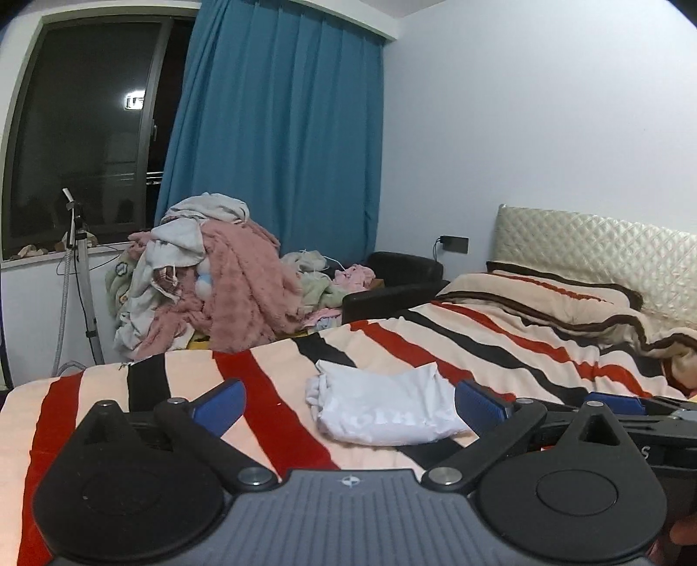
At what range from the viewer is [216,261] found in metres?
1.21

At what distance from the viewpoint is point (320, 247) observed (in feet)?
7.03

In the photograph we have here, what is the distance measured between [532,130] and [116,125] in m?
2.23

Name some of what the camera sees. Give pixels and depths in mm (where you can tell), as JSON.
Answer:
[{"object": "tripod", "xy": [81, 279], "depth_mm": 1087}, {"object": "folded white T-shirt", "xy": [384, 407], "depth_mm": 619}, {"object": "quilted headboard", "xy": [610, 248], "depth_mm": 1022}, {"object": "striped bed cover", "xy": [270, 392], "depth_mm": 665}, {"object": "black armchair", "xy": [401, 279]}]

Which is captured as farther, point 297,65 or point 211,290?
point 297,65

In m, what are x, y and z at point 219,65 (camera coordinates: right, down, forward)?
(-0.736, -1.353, 1.356)

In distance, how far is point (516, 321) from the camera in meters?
1.10

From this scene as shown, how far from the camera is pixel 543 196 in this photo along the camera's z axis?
129.0 centimetres

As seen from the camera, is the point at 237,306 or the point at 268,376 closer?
the point at 268,376

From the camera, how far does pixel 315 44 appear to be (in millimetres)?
1658

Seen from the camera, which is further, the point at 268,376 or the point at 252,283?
the point at 252,283

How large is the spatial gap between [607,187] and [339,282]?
4.887 ft

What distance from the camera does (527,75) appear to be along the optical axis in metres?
1.16

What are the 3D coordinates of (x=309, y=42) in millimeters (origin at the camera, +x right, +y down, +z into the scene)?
(-263, -1750, 1635)

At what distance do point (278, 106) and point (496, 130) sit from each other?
1.27 m

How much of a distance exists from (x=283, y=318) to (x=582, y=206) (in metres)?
1.45

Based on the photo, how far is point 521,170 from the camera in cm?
134.9

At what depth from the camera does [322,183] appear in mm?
2015
